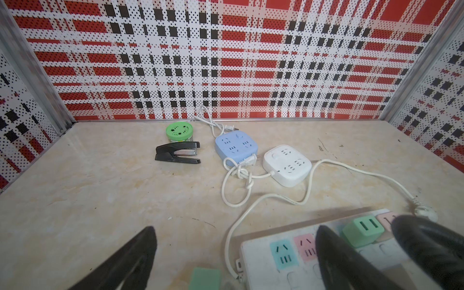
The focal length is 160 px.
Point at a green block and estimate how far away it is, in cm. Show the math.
Location: (365, 228)
Opposite edges: (354, 219), (372, 242)
Apparent span = sqrt((372 - 354)^2 + (242 - 219)^2) = 29 px
Real span ≈ 4.4 cm
Depth = focal length * real span / apparent span = 160 * 4.4 / 29 = 24.3 cm
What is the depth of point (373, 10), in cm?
47.7
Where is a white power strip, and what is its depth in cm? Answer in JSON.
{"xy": [271, 273], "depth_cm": 22.8}
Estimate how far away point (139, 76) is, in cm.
49.7
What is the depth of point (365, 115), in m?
0.70
